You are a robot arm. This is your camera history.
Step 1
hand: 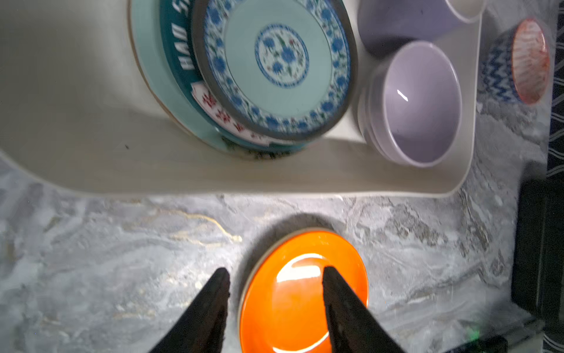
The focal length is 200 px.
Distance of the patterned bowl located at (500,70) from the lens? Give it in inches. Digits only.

11.4

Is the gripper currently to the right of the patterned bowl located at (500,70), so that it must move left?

Nope

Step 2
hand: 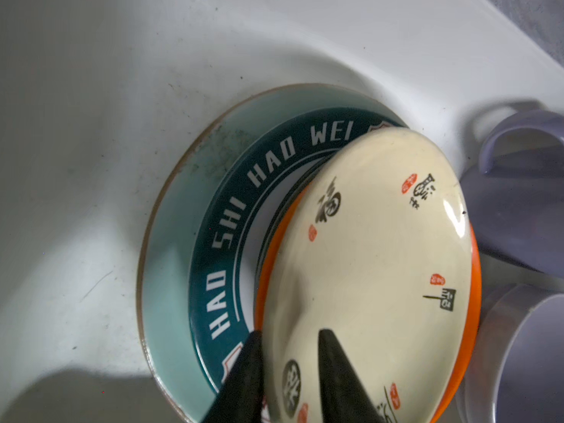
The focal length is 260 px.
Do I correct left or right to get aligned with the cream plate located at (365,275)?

right

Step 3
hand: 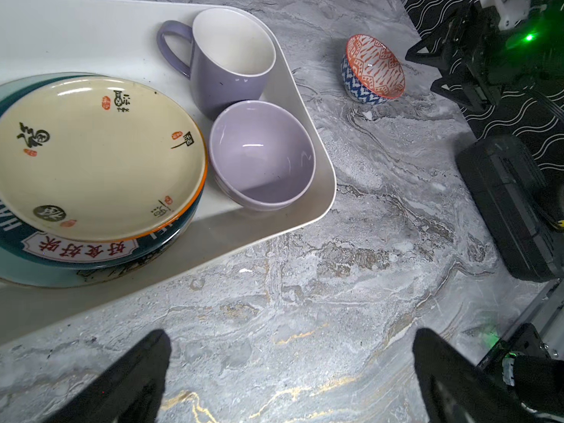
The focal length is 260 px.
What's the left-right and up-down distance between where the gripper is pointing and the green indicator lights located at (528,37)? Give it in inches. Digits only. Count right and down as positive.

(10.4, -4.3)

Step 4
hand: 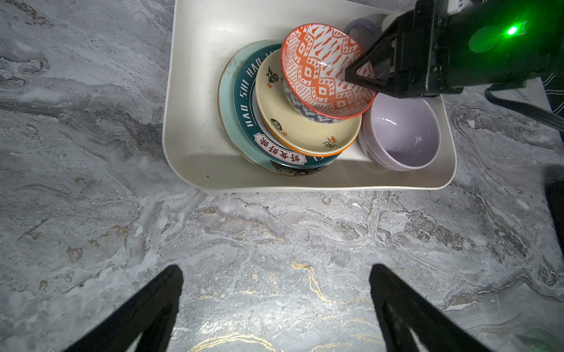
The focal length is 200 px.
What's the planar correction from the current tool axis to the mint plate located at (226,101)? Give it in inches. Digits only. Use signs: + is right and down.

(-2.6, -1.7)

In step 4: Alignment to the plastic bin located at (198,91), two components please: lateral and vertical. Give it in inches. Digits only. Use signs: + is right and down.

(-4.3, -2.0)

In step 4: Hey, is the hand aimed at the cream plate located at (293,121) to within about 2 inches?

Yep

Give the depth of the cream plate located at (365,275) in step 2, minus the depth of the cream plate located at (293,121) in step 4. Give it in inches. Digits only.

-5.2

